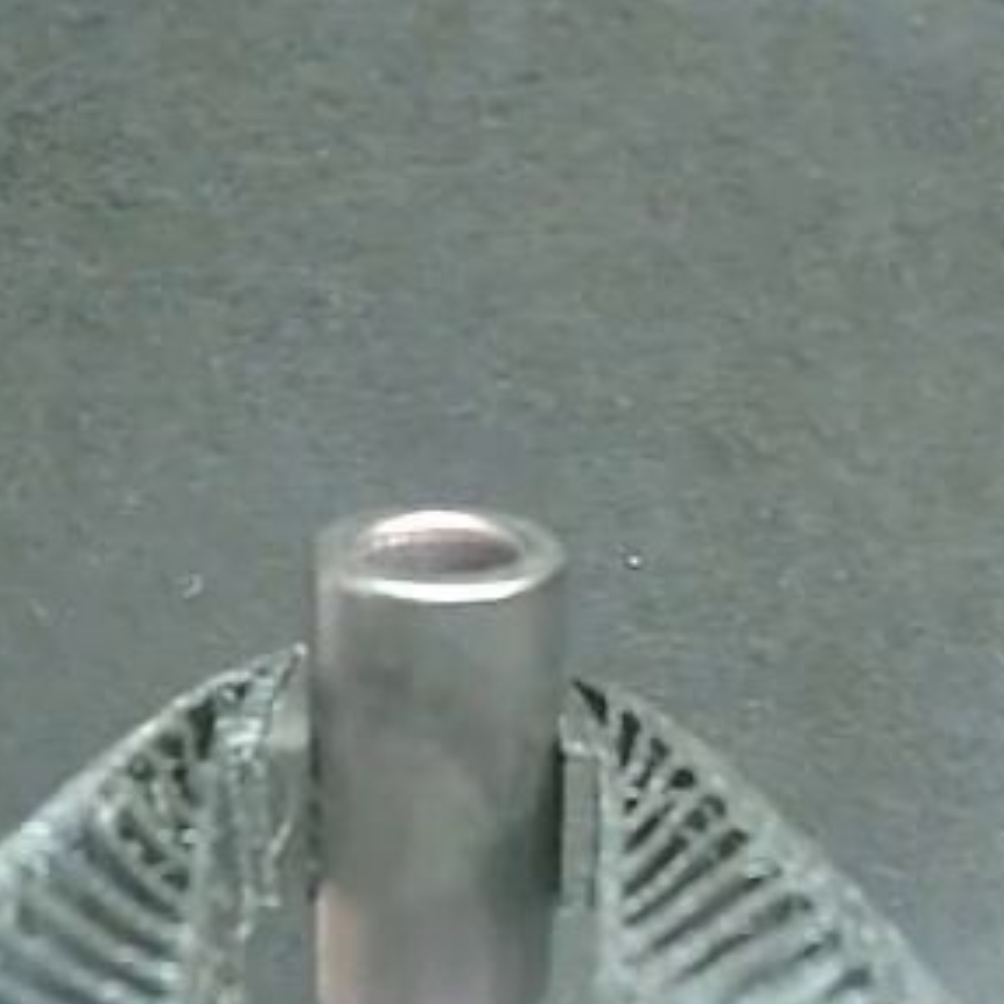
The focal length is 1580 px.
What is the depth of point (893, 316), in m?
0.248
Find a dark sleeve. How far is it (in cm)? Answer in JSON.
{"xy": [439, 774], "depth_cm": 12.0}
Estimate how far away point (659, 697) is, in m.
0.250
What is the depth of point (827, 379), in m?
0.249
